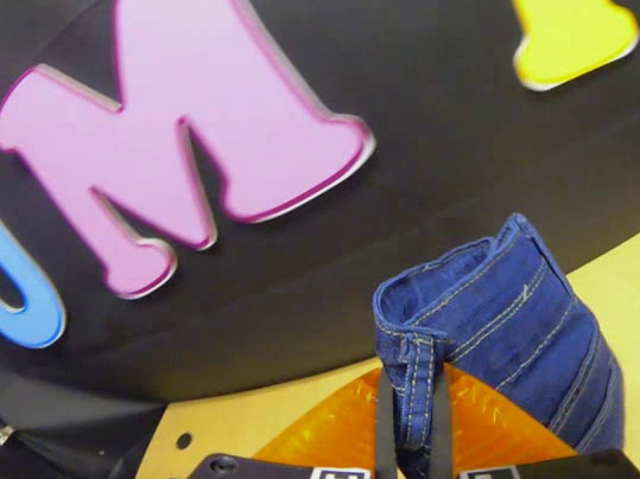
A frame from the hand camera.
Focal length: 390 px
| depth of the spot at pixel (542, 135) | 39.4cm |
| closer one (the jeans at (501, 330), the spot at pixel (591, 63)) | The jeans at (501, 330) |
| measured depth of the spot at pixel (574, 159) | 41.2cm |
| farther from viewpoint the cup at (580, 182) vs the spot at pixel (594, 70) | Can't see any cup |
